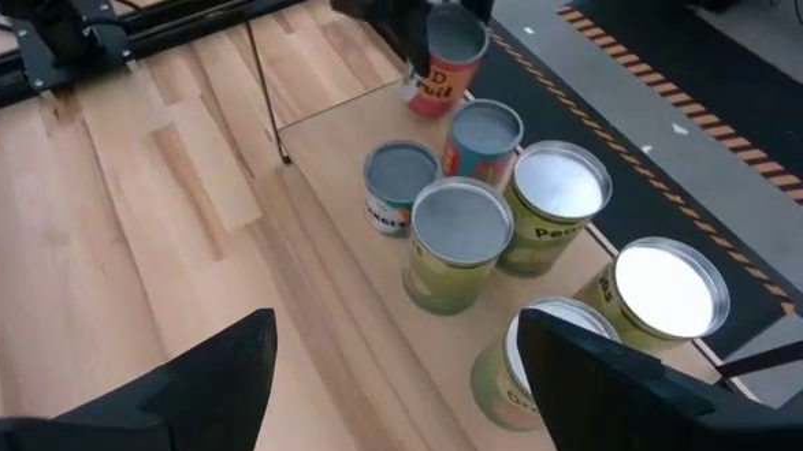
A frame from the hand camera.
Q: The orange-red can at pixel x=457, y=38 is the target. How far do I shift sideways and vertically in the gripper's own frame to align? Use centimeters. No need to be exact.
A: 7 centimeters right / 9 centimeters up
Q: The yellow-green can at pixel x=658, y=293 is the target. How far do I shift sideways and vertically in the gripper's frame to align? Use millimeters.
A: 174 millimeters right / 67 millimeters down
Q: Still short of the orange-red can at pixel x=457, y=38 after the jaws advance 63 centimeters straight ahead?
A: No
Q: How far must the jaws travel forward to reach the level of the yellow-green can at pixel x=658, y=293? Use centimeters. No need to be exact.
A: 16 centimeters
